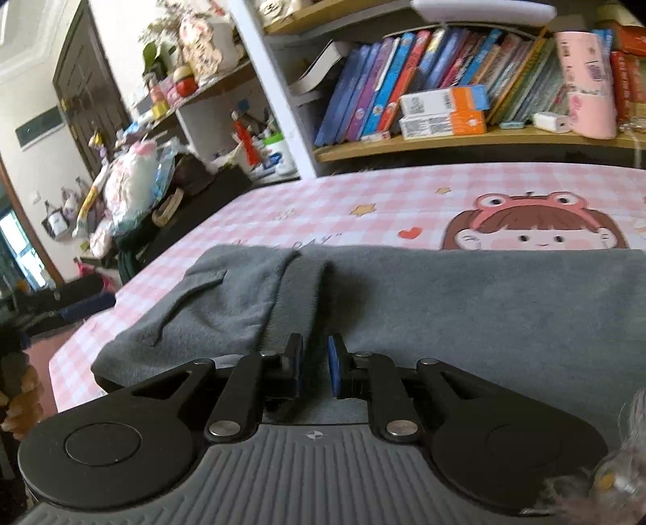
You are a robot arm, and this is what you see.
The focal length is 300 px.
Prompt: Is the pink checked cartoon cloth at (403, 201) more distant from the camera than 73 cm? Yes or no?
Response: no

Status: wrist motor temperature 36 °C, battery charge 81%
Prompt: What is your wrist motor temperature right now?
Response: 36 °C

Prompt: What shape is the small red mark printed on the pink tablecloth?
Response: A heart

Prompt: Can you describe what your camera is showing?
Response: Your open black gripper is in front of a partly folded grey cloth on a pink checked tablecloth, with shelves of books and a cluttered room behind it.

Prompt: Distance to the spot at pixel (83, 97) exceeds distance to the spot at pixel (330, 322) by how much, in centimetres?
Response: 116.5

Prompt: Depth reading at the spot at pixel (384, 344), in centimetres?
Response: 17.3

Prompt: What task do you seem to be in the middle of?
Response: Folding a grey cloth

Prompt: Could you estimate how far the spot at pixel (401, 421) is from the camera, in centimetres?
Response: 5.8

